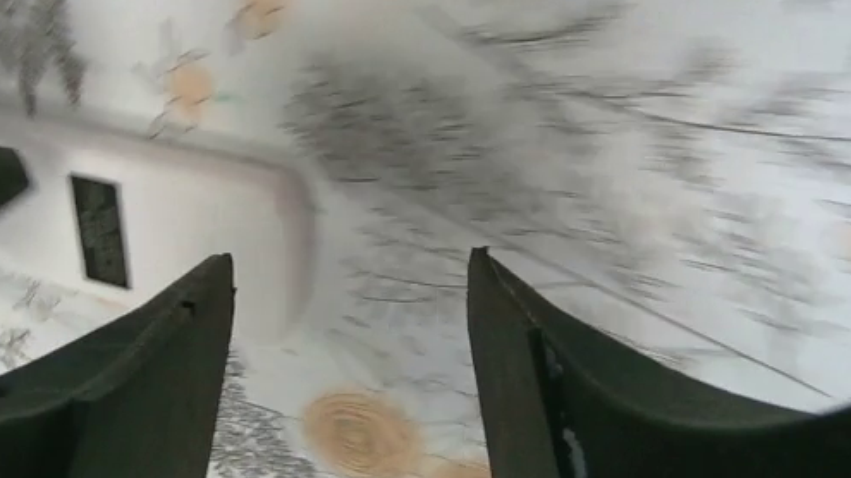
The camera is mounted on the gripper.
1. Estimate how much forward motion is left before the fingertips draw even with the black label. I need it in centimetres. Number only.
4.0
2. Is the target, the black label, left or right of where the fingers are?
left
